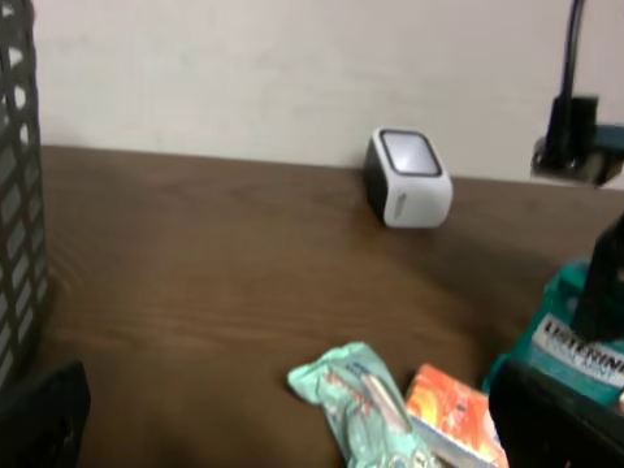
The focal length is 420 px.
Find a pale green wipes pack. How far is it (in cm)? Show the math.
Pixel: (347, 384)
Endpoints: (335, 434), (401, 398)
Size in the image = sqrt((401 - 335)**2 + (434 - 398)**2) = 75 px
Physical size ~ 5.1 cm
Distance from the camera = focal length * physical size / size in the image = 420 * 5.1 / 75 = 28.6 cm
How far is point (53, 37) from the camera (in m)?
0.511
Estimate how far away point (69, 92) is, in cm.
55.0
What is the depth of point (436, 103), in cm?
62.0
